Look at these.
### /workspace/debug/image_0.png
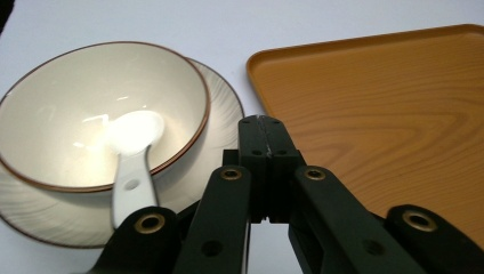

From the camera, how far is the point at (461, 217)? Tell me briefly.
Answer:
It's roughly 7.3 in from the lens.
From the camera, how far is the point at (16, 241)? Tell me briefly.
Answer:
It's 6.2 in away.
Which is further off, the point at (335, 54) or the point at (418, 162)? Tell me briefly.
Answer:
The point at (335, 54) lies farther out.
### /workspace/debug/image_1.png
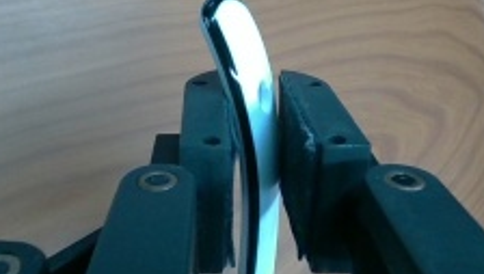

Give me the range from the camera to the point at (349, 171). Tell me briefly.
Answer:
Roughly 3.2 in from the viewpoint.
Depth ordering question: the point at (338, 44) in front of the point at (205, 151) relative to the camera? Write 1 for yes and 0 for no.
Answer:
0
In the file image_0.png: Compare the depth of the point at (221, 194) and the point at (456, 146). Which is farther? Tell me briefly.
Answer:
The point at (456, 146) is deeper.
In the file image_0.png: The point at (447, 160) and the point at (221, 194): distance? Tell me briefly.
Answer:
Roughly 9.5 in.
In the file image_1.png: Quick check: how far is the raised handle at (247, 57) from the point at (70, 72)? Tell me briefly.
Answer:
Approximately 2.3 in.
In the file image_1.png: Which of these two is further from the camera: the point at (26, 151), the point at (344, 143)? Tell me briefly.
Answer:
I think the point at (26, 151).
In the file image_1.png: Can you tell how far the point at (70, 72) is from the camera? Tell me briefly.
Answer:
5.0 in, roughly.
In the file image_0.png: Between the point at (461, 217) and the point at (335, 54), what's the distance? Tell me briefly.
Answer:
About 8.3 in apart.
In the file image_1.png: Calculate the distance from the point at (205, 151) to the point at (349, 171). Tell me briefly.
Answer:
Around 1.0 in, point to point.
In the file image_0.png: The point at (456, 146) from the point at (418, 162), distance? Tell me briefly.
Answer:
It comes to 1.9 in.
